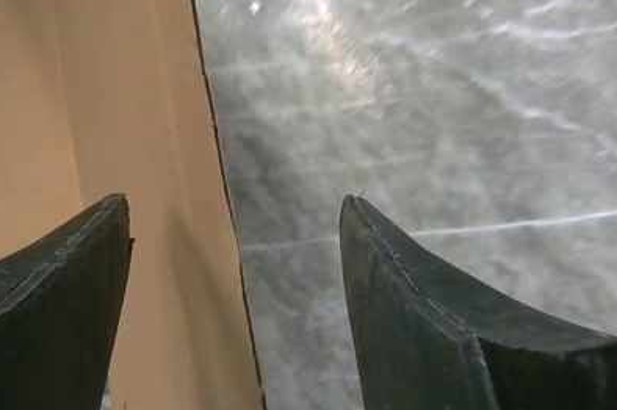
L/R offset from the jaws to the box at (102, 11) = Left by 1.8 inches.
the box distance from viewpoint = 7.9 inches.
